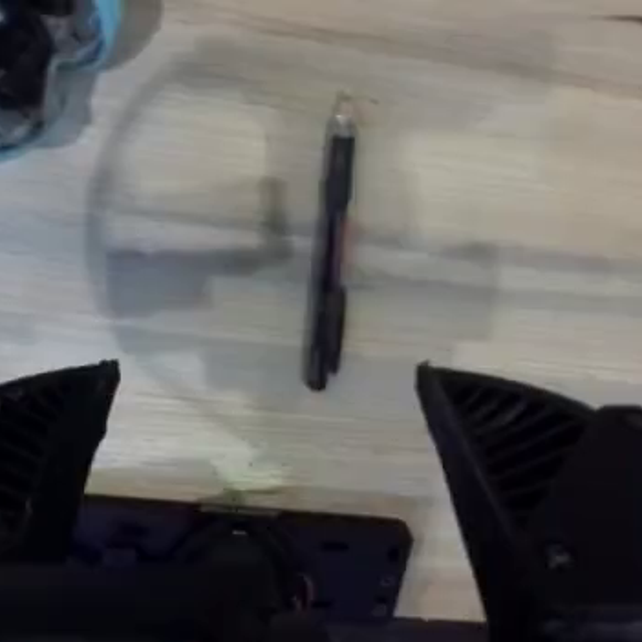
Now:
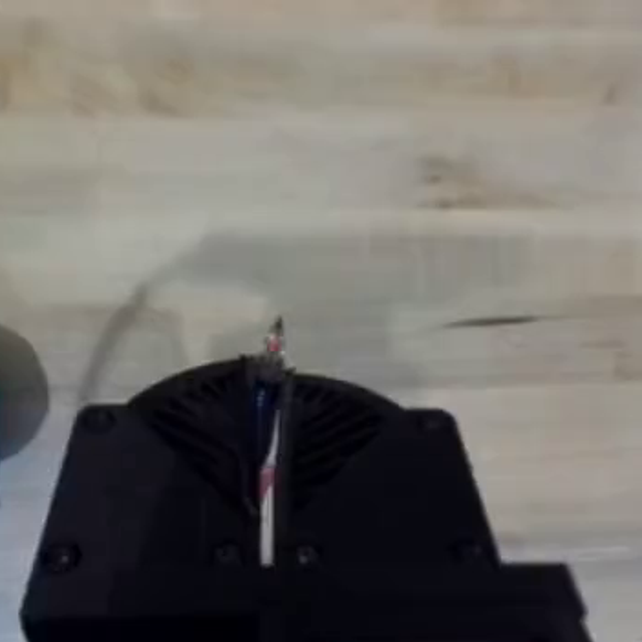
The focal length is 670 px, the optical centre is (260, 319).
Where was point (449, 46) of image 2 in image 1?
out of view
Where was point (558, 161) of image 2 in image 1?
out of view
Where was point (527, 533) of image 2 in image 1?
[618, 260]
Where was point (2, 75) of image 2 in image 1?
out of view
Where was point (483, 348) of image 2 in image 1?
[640, 50]
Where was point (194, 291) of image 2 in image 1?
out of view
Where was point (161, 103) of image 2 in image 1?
out of view
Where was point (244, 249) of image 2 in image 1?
out of view
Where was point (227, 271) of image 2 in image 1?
out of view
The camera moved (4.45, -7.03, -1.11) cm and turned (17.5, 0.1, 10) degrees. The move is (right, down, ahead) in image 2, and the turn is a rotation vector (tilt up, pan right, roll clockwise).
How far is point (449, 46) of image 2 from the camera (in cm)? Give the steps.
In image 1: out of view, so can't triangulate
Depth ~ 34.7 cm
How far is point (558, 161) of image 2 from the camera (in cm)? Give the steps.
In image 1: out of view, so can't triangulate
Depth ~ 35.6 cm
